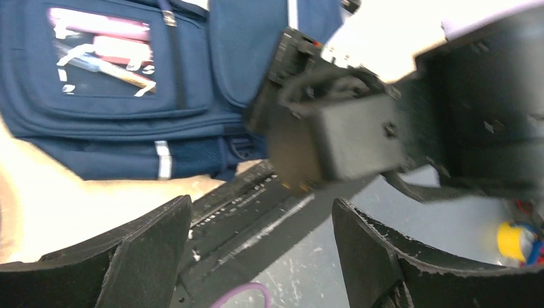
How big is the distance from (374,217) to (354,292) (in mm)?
432

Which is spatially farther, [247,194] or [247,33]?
[247,194]

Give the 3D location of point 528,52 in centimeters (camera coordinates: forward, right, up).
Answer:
(10.9, 10.3, 4.1)

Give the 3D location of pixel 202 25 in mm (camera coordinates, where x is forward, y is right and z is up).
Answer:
(327, -81, 151)

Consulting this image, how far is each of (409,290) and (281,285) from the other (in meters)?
0.38

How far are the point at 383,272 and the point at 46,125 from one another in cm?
29.7

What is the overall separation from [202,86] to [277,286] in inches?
11.78

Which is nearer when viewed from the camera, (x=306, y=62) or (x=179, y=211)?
(x=179, y=211)

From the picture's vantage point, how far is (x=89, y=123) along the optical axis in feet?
0.87

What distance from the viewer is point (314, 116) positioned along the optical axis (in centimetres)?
12.6

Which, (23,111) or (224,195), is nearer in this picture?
(23,111)

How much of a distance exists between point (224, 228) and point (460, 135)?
30.9cm

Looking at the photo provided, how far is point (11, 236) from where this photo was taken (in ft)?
0.92

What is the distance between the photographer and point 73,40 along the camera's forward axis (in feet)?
0.85

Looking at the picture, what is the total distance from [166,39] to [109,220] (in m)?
0.21

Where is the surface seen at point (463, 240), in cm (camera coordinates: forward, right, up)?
(62.6, 44.1, -19.9)

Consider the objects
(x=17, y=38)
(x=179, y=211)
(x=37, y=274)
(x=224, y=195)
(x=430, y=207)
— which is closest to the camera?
(x=37, y=274)

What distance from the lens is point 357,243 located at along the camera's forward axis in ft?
0.34

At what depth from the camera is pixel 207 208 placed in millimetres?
372

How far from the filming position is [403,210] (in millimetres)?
540

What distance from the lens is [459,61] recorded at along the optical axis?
131 mm

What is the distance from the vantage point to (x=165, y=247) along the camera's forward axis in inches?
4.35

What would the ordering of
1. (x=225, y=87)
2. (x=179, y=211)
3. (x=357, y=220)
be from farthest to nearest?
(x=225, y=87)
(x=179, y=211)
(x=357, y=220)
